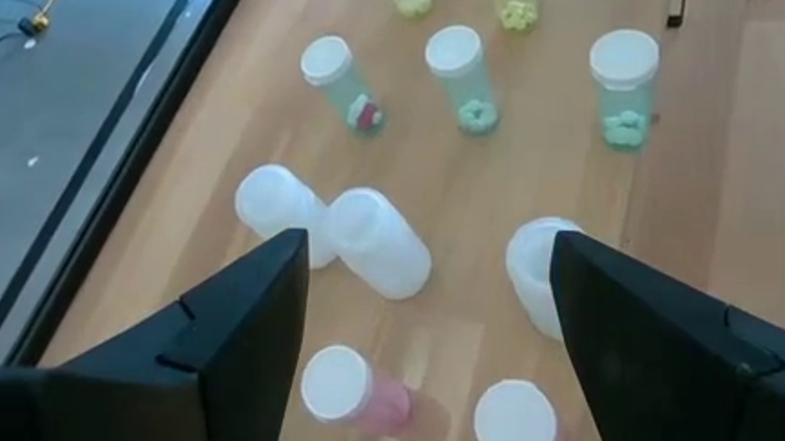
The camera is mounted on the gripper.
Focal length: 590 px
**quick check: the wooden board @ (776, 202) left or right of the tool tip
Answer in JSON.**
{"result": "right"}

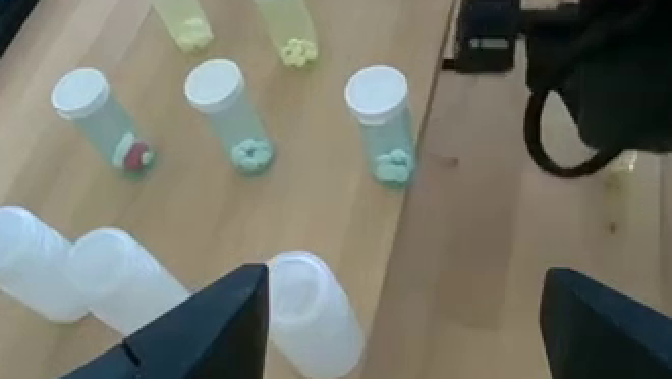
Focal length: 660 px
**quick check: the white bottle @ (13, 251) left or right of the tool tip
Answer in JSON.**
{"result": "left"}

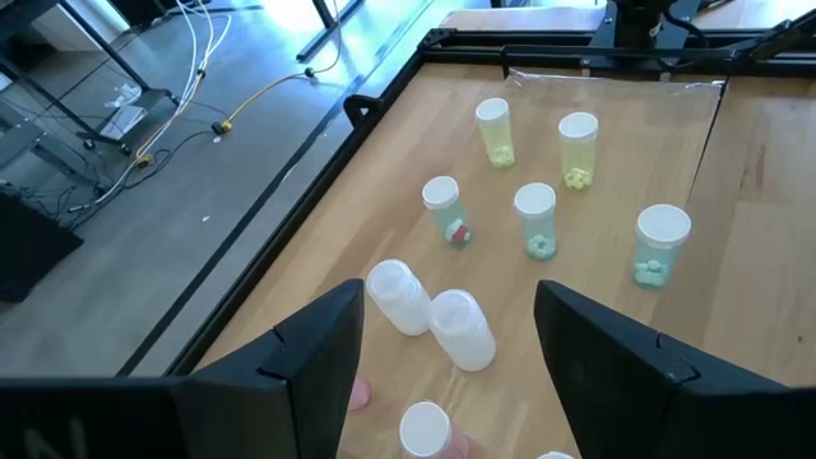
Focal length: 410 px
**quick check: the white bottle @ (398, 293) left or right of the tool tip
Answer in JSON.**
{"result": "left"}

